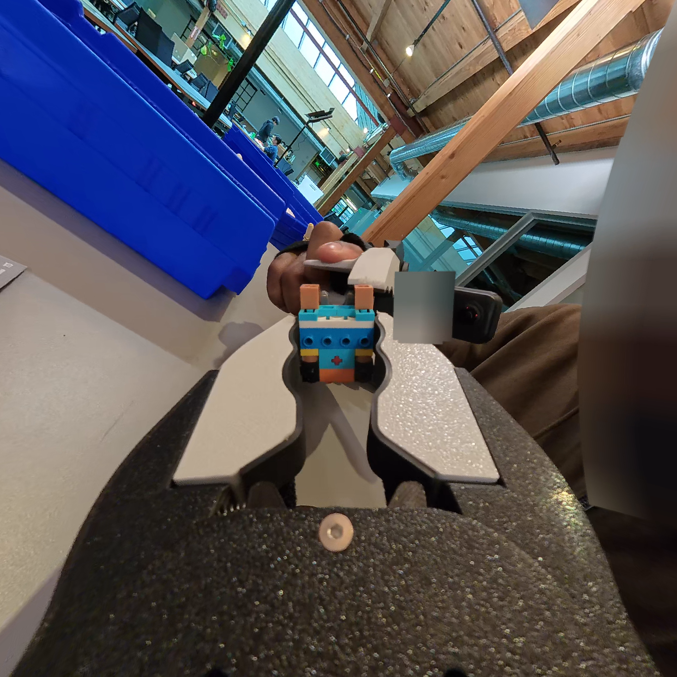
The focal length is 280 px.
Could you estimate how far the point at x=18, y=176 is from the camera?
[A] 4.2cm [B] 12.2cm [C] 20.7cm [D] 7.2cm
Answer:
[C] 20.7cm
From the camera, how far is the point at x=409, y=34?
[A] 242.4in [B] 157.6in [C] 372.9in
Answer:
[B] 157.6in
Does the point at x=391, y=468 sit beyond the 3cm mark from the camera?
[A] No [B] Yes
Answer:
[B] Yes
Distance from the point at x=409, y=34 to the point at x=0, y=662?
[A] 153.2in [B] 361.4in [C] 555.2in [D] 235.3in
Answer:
[D] 235.3in
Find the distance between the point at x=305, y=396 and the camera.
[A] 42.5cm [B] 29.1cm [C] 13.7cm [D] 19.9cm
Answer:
[B] 29.1cm
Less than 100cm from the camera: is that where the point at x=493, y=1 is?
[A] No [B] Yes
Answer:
[A] No
